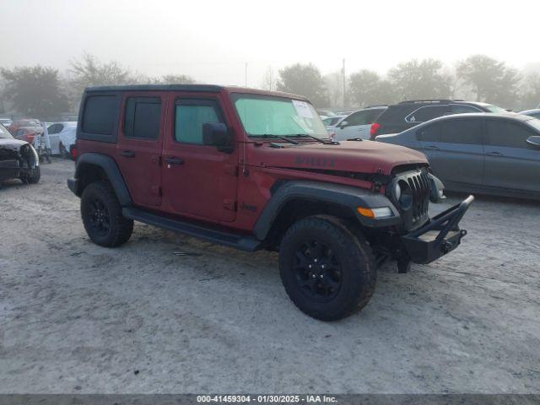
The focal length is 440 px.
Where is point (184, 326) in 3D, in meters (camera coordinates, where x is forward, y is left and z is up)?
(3.39, 0.66, -0.96)

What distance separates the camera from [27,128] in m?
17.5

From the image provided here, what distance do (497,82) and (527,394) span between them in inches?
2197

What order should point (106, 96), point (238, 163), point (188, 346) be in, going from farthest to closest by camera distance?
1. point (106, 96)
2. point (238, 163)
3. point (188, 346)

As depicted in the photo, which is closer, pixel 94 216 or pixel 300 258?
pixel 300 258

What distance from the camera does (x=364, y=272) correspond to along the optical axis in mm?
3137

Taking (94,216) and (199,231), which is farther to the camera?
(94,216)

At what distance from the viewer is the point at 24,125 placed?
18719mm

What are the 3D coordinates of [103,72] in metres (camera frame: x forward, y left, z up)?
(55.50, 21.06, 16.37)

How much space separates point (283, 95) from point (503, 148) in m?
4.46

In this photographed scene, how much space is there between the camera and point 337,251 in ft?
10.6

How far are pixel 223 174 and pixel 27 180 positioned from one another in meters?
8.18

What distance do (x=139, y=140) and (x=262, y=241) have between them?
1.92 meters

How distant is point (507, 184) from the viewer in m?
7.05

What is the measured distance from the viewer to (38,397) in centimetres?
256

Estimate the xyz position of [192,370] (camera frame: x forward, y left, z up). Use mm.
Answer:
(2811, 494, -1077)

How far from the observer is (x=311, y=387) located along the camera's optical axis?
2.63m

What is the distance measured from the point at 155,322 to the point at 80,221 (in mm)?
3925

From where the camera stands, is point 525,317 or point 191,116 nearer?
point 525,317

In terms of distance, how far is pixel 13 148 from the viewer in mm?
9547

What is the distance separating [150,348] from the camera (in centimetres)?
308

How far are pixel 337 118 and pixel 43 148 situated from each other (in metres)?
11.6

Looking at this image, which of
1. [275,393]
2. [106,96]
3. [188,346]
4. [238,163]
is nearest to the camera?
[275,393]
